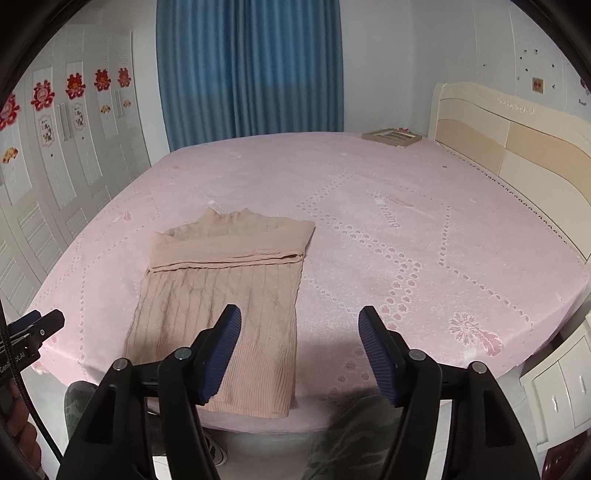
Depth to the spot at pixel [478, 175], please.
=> I'd estimate 0.971 m.
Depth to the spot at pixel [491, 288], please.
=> I'd estimate 0.383 m.
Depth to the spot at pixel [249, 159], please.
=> I'd estimate 1.069 m.
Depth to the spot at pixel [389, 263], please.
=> I'd estimate 0.469 m.
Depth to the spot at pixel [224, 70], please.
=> I'd estimate 1.611 m.
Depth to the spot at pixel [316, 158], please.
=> I'd estimate 1.029 m.
